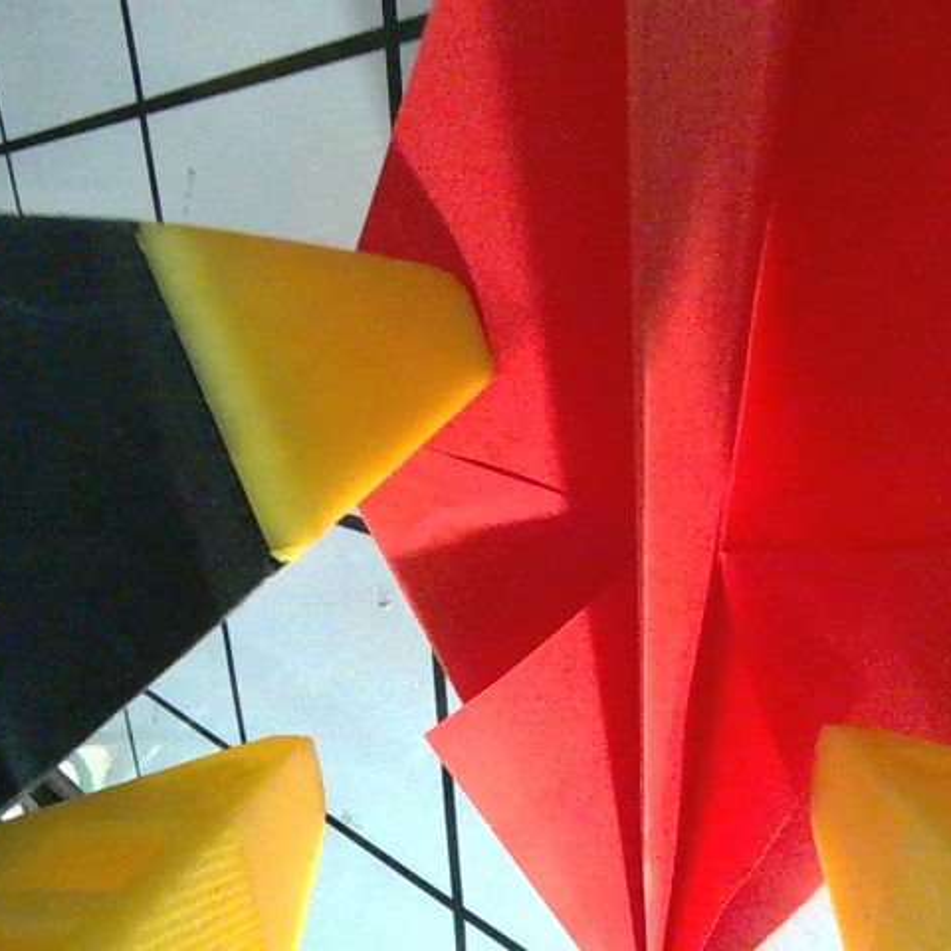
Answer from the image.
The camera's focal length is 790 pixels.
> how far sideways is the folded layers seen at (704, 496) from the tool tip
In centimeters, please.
2.0 centimeters to the right.
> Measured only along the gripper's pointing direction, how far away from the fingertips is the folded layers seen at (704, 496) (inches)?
1.1 inches.
